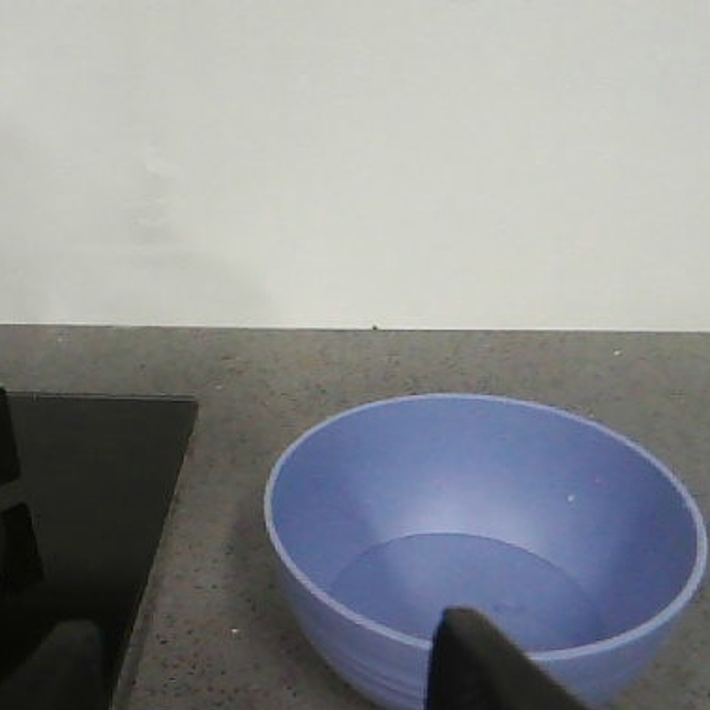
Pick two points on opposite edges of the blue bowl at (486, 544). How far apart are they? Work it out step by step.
True span ≈ 13.9 cm
Edge pixels: (280, 569), (704, 533)
Span in pixels = √((704 - 280)² + (569 - 533)²) = 426 px
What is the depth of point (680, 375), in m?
0.544
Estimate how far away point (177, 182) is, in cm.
56.7
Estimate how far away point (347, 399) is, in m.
0.532
